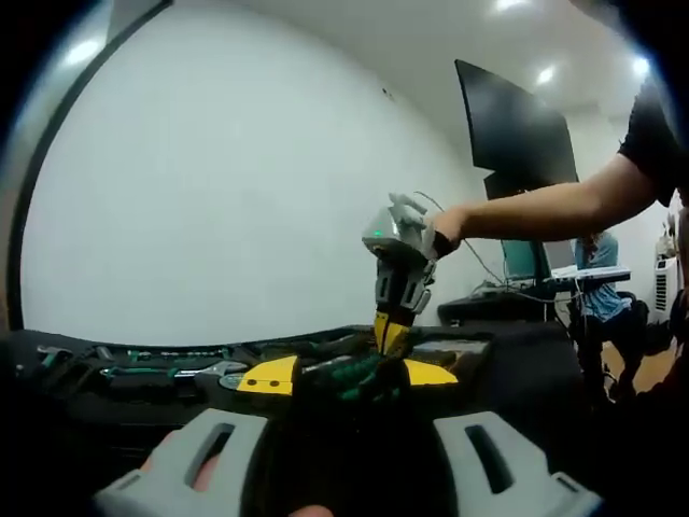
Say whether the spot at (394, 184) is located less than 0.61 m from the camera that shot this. nope
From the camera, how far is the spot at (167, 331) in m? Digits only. 0.412
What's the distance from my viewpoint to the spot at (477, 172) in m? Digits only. 2.402
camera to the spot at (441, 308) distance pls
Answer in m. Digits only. 1.355
